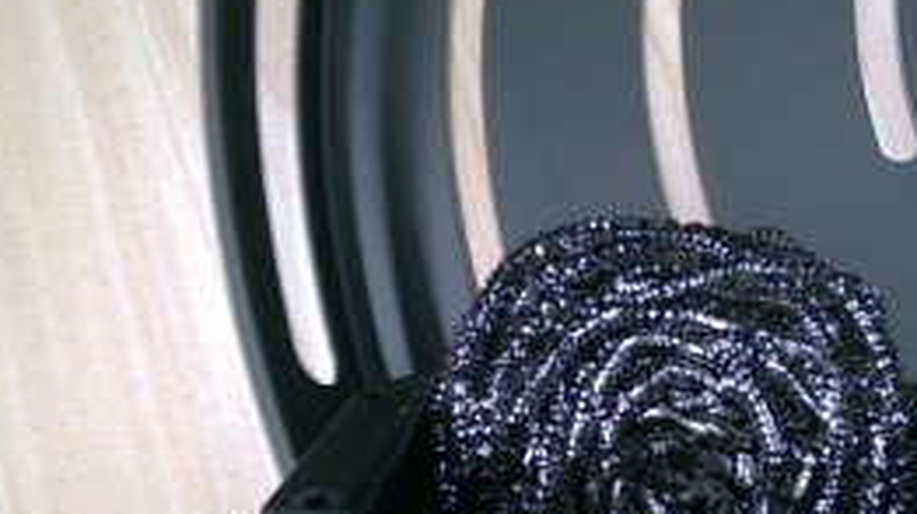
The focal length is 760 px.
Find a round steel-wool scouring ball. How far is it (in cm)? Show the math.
Pixel: (677, 452)
Edges: (444, 464), (916, 477)
Size in pixels = √((916 - 444)² + (477 - 464)²) = 472 px
Real size ≈ 4.4 cm
Depth = focal length · real size / size in pixels = 760 · 4.4 / 472 = 7.1 cm
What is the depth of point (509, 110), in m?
0.153
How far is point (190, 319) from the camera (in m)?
0.161
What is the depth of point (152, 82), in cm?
16.8
